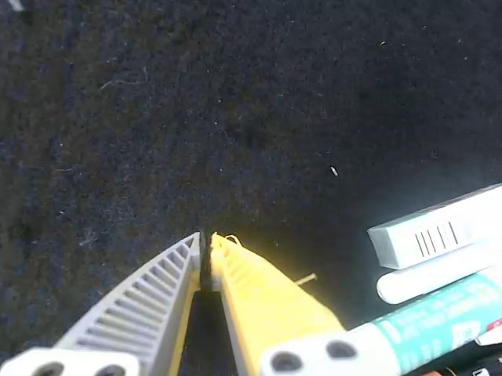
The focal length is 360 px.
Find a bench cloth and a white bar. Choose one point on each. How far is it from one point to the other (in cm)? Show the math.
Bench cloth: pixel (236, 103), depth ≈ 15.8 cm
White bar: pixel (440, 230), depth ≈ 14.7 cm
Gap across the image ≈ 10.0 cm
Depth gap = 15.8 − 14.7 = 1.1 cm
Straight-line distance = √(gap across the image² + depth gap²) = √(10.0² + 1.1²) = 10.1 cm
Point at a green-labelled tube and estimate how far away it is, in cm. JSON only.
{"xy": [443, 329], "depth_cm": 13.9}
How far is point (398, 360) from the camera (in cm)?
13.5
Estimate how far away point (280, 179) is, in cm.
15.7
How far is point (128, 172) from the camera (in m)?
0.152
